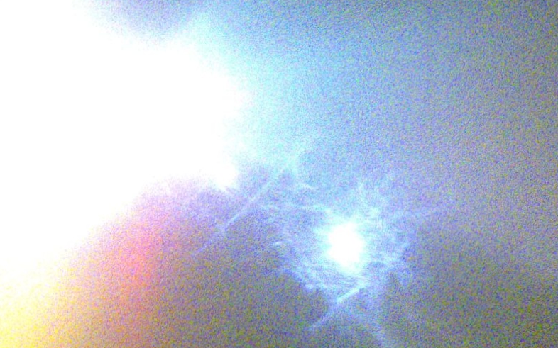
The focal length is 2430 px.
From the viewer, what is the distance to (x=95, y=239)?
37.0 metres

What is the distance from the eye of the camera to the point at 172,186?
37254 mm

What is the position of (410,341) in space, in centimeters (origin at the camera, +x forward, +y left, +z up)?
(1539, -82, -105)

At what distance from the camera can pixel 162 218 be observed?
122 ft

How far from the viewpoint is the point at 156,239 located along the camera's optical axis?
37.1 m

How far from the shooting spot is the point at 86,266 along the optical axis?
1467 inches

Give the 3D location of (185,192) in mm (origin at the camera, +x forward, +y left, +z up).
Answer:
(37378, 1438, -288)

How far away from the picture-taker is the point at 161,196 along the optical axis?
122 ft

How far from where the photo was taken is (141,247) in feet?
122

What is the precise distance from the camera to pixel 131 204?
37156 millimetres

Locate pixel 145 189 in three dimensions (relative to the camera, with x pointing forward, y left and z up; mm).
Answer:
(37245, 2035, -239)

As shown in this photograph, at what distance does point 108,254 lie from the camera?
37.0 m
